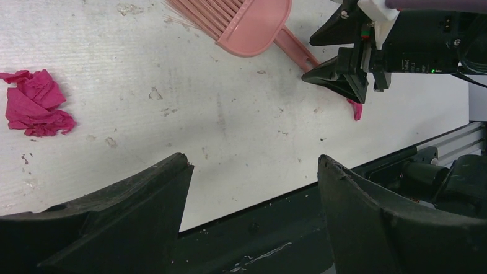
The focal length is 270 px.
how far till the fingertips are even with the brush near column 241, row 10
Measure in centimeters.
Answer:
20.7 cm.
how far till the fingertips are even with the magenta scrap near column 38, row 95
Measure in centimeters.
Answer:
6.5 cm.
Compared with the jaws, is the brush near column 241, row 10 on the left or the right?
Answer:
Left, no doubt.
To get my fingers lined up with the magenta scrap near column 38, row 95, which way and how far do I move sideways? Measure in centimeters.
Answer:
16.7 cm to the left.
